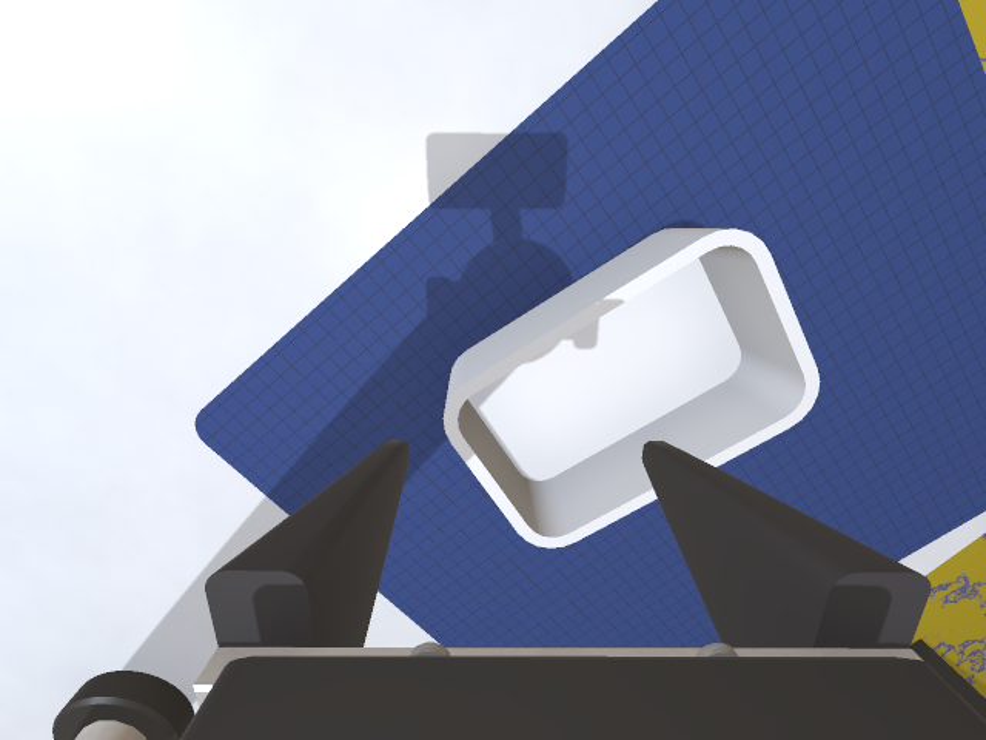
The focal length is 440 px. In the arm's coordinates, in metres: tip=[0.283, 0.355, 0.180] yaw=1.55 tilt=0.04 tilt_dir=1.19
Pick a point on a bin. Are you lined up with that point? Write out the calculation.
Bin: pixel (630, 380)
Going straight down, the gripper lands at: (505, 360)
Error right in the image ~ 0.082 m
Error up in the image ~ -0.029 m
Image right, in the arm's axes = (cos(yaw), sin(yaw)) = (cos(1.55), sin(1.55)) = (0.021, 1.000)
Image up, in the arm's axes = (-sin(yaw), cos(yaw)) = (-1.000, 0.021)
Move = error right * image right + error up * image up = 0.082 * (0.021, 1.000) + (-0.029) * (-1.000, 0.021) = (0.031, 0.081) m
Goal = tip + move = (0.283, 0.355) + (0.031, 0.081) = (0.314, 0.436) m
Distance to move = sqrt(0.031**2 + 0.081**2) = 0.087 m
Lined up (within 0.02 m)? 0.087 >= 0.02, so no
